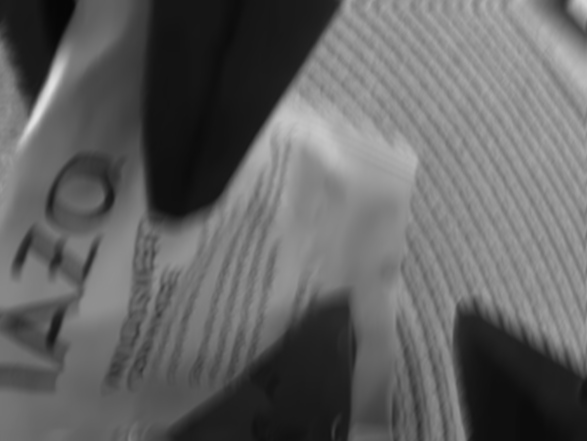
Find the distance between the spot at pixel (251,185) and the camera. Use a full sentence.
From the viewpoint of this photo, the spot at pixel (251,185) is 3.5 inches away.

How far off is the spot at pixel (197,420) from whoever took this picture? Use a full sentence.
In this image, the depth of the spot at pixel (197,420) is roughly 2.6 inches.

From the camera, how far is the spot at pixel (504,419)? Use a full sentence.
The photo places the spot at pixel (504,419) at a depth of 3.1 inches.

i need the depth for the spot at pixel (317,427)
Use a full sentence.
Looking through the camera, the spot at pixel (317,427) is about 2.8 inches away.

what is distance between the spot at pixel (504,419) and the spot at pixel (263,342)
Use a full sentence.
From the spot at pixel (504,419) to the spot at pixel (263,342) it is 1.5 inches.

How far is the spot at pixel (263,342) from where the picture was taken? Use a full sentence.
The distance between the lens and the spot at pixel (263,342) is 3.6 inches.

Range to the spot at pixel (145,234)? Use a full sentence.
The estimated depth of the spot at pixel (145,234) from the camera is 3.2 inches.

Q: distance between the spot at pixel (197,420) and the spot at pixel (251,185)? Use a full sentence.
Measured point to point, the spot at pixel (197,420) and the spot at pixel (251,185) are 1.5 inches apart.

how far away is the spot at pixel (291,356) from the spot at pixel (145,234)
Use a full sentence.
The segment joining the spot at pixel (145,234) and the spot at pixel (291,356) has a length of 1.1 inches.

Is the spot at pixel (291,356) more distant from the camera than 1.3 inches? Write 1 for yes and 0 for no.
1

